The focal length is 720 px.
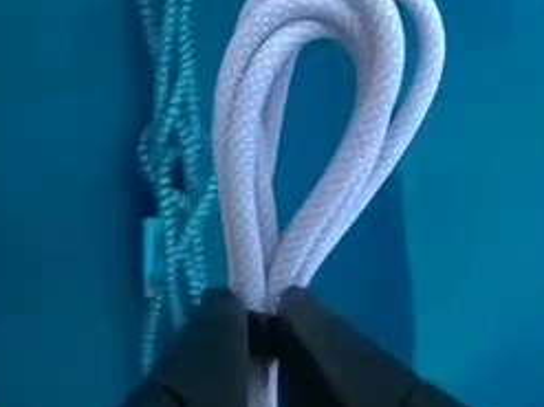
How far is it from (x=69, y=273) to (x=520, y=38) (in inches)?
6.00

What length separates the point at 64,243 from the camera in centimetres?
19.7

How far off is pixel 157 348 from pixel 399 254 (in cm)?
10.4

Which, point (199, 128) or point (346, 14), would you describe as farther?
point (199, 128)

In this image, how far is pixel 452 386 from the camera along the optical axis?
27.3 cm

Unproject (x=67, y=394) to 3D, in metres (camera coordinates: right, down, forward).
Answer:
(-0.059, 0.056, 0.202)

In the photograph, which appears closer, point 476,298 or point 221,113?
point 221,113

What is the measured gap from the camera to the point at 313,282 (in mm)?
253

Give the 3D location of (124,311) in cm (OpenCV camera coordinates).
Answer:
(-4.4, 3.2, 21.1)

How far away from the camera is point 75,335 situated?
0.664 ft

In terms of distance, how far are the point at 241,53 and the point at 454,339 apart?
191mm

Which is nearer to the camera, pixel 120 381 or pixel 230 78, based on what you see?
pixel 230 78

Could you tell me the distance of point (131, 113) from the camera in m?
0.205

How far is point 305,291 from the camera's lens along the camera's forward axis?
10.5cm

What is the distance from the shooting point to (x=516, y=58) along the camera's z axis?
0.227m

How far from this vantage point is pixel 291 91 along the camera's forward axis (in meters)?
0.239

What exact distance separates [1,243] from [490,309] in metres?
0.162

